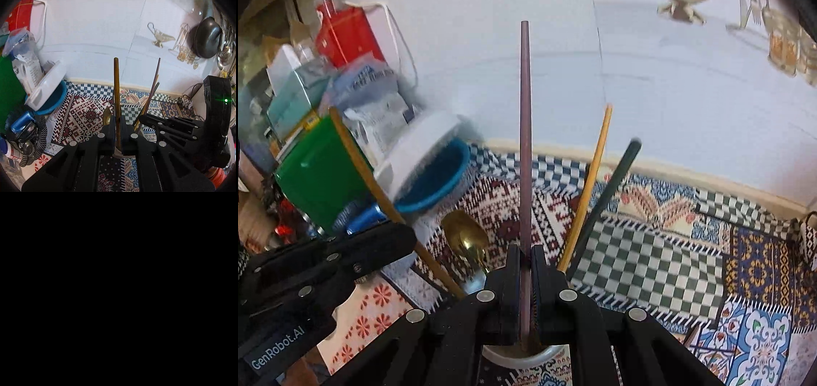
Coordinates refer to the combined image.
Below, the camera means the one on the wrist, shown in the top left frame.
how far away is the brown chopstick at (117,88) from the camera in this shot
4.6 in.
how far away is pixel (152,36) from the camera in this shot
10.0 in.
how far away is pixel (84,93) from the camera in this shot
14.5 in.
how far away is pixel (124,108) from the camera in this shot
14.5 in.
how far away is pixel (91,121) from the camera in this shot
11.6 in.
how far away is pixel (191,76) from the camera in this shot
15.4 in.
